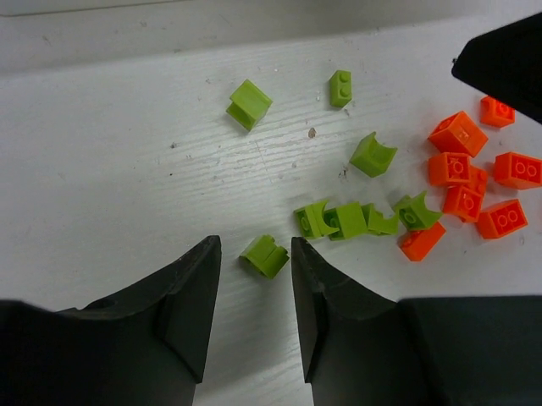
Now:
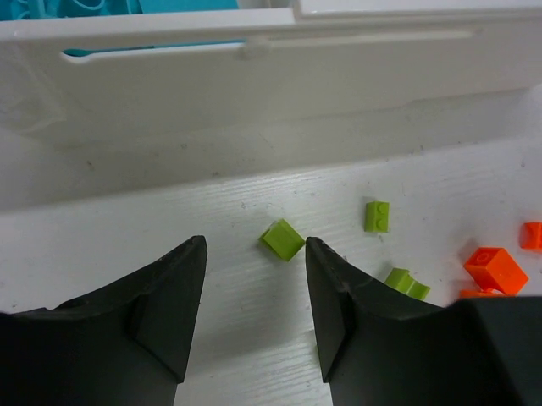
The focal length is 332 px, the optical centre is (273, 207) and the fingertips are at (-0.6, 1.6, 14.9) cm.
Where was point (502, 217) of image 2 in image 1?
[459, 91]
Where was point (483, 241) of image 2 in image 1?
[445, 115]
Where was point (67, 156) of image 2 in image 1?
[20, 30]
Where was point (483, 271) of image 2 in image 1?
[445, 133]
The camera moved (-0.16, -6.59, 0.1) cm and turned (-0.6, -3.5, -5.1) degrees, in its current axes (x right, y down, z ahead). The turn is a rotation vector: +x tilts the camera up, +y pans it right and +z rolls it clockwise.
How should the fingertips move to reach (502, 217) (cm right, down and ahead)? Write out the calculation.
In image 1: (459, 91)
Lens distortion: small
Without the rotation = (459, 91) rotated by (0.6, 3.5, 5.1) degrees = (498, 101)
Disparity in y = 101 - 217 = -116 px
Pixels from centre = 101 - 207 = -106 px
Depth = (focal length * move down - pixels from centre * move ahead) / disparity = (332 * (-6.59) - (-106) * 0.1) / (-116) = (-2187.88 - (-10.6)) / (-116) = -2177.28 / (-116) = 18.8 cm
Right of the camera ≈ 13.2 cm
Down from the camera ≈ 0.6 cm
Offset = (right, down, depth) - fingertips = (13.2, 0.6, 18.8) - (-0.6, 1.6, 14.9) = (13.8, -1.0, 3.9) cm
Is that point where the fingertips would close? no
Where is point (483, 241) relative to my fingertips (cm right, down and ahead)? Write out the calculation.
In image 1: (445, 115)
Lens distortion: small
Without the rotation = (445, 115) rotated by (0.6, 3.5, 5.1) degrees = (480, 125)
Disparity in y = 125 - 241 = -116 px
Pixels from centre = 125 - 207 = -82 px
Depth = (focal length * move down - pixels from centre * move ahead) / disparity = (332 * (-6.59) - (-82) * 0.1) / (-116) = (-2187.88 - (-8.2)) / (-116) = -2179.68 / (-116) = 18.8 cm
Right of the camera ≈ 12.1 cm
Down from the camera ≈ 1.9 cm
Offset = (right, down, depth) - fingertips = (12.1, 1.9, 18.8) - (-0.6, 1.6, 14.9) = (12.7, 0.3, 3.9) cm
Is that point where the fingertips would close? no
